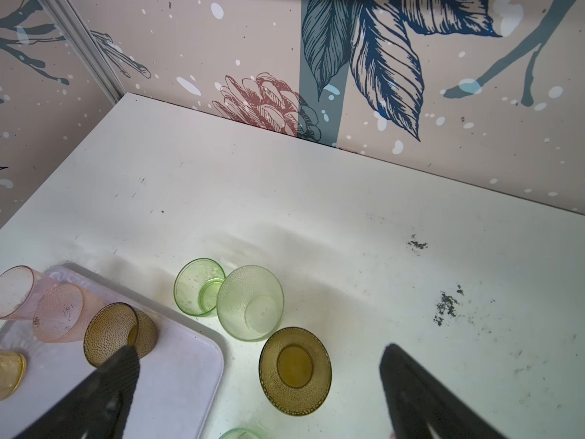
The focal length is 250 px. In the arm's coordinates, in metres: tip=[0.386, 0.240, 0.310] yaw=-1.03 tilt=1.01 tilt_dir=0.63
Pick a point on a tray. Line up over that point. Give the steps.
Tray: pixel (184, 364)
Where the gripper would land: (288, 367)
Error right in the image ≈ -0.153 m
Error up in the image ≈ 0.004 m
Image right, in the arm's axes = (cos(yaw), sin(yaw)) = (cos(-1.03), sin(-1.03)) = (0.515, -0.857)
Image up, in the arm's axes = (-sin(yaw), cos(yaw)) = (0.857, 0.515)
Move = error right × image right + error up × image up = -0.153 × (0.515, -0.857) + 0.004 × (0.857, 0.515) = (-0.075, 0.133) m
New position = tip + move = (0.386, 0.240) + (-0.075, 0.133) = (0.311, 0.373) m
Length of the move = √((-0.075)² + 0.133²) = 0.153 m
Lined up to begin with (within 0.02 m)? 0.153 ≥ 0.02, so no
